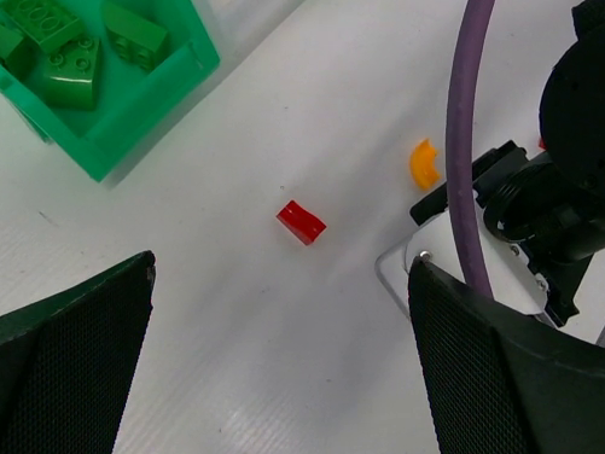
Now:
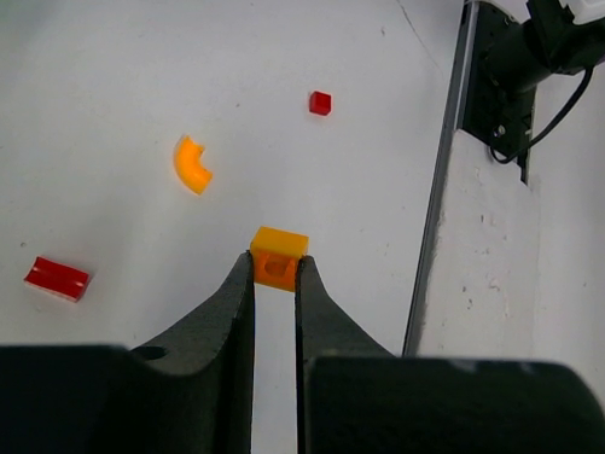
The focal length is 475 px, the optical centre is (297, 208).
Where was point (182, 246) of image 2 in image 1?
[398, 231]
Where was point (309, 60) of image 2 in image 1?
hidden
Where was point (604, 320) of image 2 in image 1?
out of view
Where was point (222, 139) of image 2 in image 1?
hidden
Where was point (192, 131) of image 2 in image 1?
[432, 135]
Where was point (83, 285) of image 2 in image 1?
[319, 235]
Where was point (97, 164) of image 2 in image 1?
[350, 142]
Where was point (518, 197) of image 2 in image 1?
out of view
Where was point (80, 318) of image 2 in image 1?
[306, 260]
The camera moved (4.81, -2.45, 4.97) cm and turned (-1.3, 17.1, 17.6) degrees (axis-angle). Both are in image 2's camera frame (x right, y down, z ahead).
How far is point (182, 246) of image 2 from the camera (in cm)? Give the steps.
Match in image 1: (398, 231)
Lens distortion: small
With the camera's turn undone = (398, 231) rotated by (1.3, -17.1, -17.6) degrees = (257, 210)
Shift in x = 257 - 182 = 75 px
Pixels from centre = 257 - 297 = -40 px
Depth = (focal length * move right - pixels from centre * move ahead) / shift = (475 * 4.81 - (-40) * 4.97) / 75 = (2284.75 - (-198.8)) / 75 = 2483.55 / 75 = 33.1 cm
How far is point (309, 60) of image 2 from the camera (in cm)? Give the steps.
Match in image 1: hidden, so can't triangulate
Depth: about 42.8 cm
